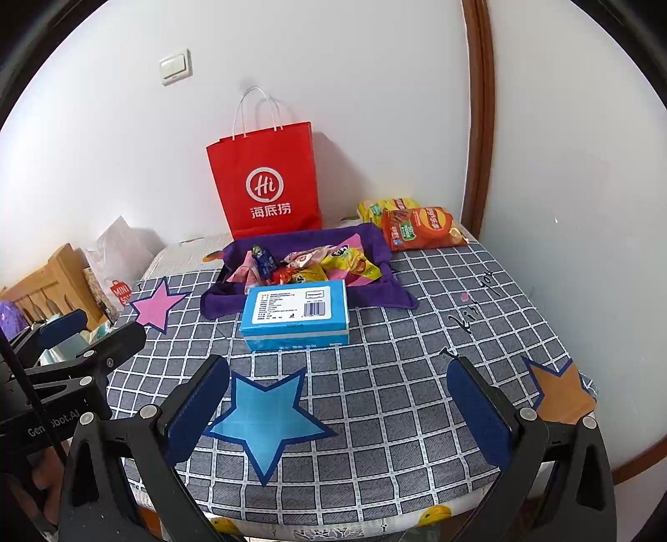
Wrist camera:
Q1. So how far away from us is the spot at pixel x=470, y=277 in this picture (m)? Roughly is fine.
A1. Approx. 0.47 meters.

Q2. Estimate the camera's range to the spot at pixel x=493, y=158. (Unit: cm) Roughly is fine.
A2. Approx. 57 centimeters.

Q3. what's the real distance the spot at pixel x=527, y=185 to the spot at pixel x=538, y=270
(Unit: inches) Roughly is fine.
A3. Approx. 8 inches.

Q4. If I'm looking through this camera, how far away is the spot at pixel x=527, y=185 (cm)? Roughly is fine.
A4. Approx. 47 centimeters.

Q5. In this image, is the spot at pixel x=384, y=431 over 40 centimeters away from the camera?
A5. No.

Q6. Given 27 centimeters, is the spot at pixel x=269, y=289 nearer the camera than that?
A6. No.

